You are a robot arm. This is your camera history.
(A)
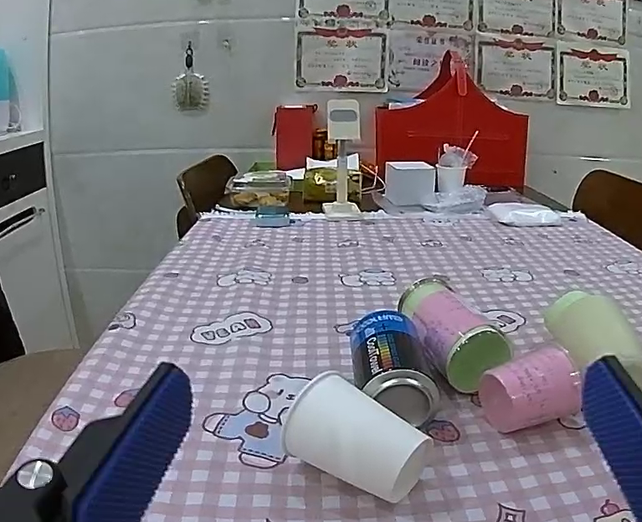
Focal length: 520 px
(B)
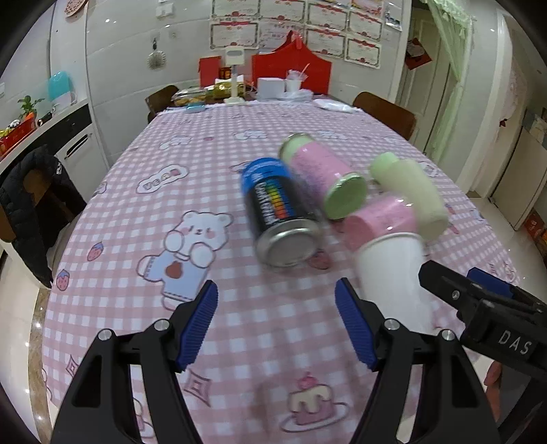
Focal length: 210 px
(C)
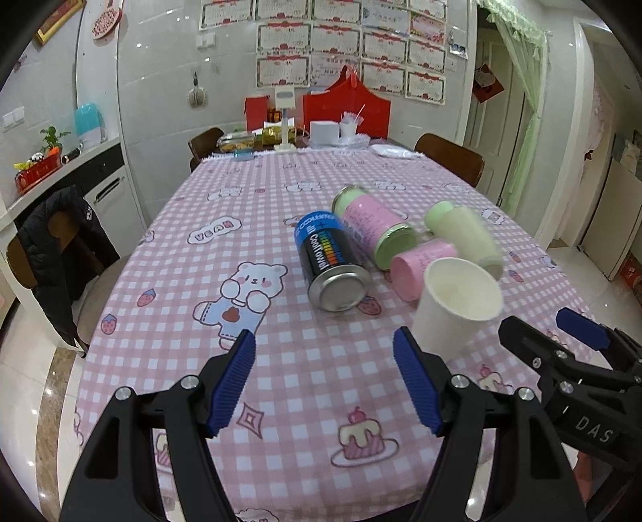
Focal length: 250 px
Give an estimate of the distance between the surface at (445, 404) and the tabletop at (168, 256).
~0.38 metres.

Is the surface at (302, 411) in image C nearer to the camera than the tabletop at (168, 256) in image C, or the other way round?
The surface at (302, 411) in image C.

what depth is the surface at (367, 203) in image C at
~0.33 metres.

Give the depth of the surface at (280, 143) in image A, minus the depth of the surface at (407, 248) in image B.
1.22 metres.

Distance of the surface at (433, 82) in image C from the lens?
~1.05 metres.

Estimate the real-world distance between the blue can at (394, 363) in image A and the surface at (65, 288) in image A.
~1.60 metres.

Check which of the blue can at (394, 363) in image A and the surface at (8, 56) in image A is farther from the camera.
The surface at (8, 56) in image A.

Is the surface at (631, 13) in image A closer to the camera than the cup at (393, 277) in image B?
No.

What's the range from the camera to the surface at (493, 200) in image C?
~1.96 metres.

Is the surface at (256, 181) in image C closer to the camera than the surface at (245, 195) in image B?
No.

